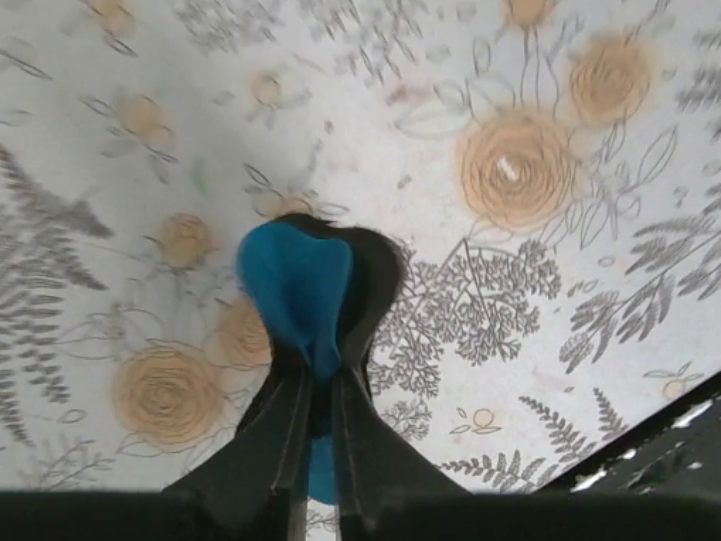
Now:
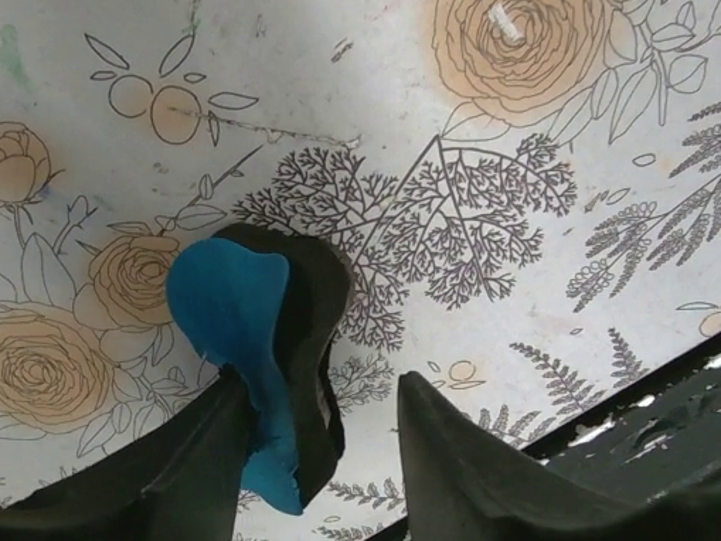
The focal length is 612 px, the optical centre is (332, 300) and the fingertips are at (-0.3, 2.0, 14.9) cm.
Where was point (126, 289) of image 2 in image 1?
[243, 336]
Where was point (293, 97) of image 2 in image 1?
[372, 209]
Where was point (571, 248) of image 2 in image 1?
[560, 323]
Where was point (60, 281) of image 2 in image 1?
[198, 326]
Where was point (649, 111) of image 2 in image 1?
[605, 228]
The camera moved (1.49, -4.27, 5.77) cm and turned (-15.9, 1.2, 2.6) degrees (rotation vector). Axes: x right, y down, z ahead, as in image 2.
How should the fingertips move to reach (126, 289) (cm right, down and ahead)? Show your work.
In image 1: (243, 336)
Lens distortion: small
Corrected for the turn = (243, 336) rotated by (15.9, -1.2, -2.6) degrees = (226, 168)
Disparity in y = 168 - 289 = -121 px
Pixels from centre = 168 - 300 = -132 px
Depth = (focal length × move down - pixels from centre × move ahead) / disparity = (612 × (-4.27) - (-132) × 5.77) / (-121) = (-2613.24 - (-761.64)) / (-121) = -1851.6 / (-121) = 15.3 cm
Right of the camera = (x - centre x) × depth / focal length = (126 - 332) × 15.3 / 612 = -5.2 cm
Down from the camera = (y - centre y) × depth / focal length = (289 - 300) × 15.3 / 612 = -0.3 cm
Offset = (right, down, depth) - fingertips = (-5.2, -0.3, 15.3) - (-0.3, 2.0, 14.9) = (-4.9, -2.3, 0.4) cm
Between the fingers? no
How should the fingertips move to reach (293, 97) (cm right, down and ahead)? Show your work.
In image 1: (372, 209)
Lens distortion: small
Corrected for the turn = (372, 209) rotated by (15.9, -1.2, -2.6) degrees = (353, 22)
Disparity in y = 22 - 97 = -75 px
Pixels from centre = 22 - 300 = -278 px
Depth = (focal length × move down - pixels from centre × move ahead) / disparity = (612 × (-4.27) - (-278) × 5.77) / (-75) = (-2613.24 - (-1604.06)) / (-75) = -1009.18 / (-75) = 13.5 cm
Right of the camera = (x - centre x) × depth / focal length = (293 - 332) × 13.5 / 612 = -0.9 cm
Down from the camera = (y - centre y) × depth / focal length = (97 - 300) × 13.5 / 612 = -4.5 cm
Offset = (right, down, depth) - fingertips = (-0.9, -4.5, 13.5) - (-0.3, 2.0, 14.9) = (-0.6, -6.5, -1.4) cm
Between the fingers? no
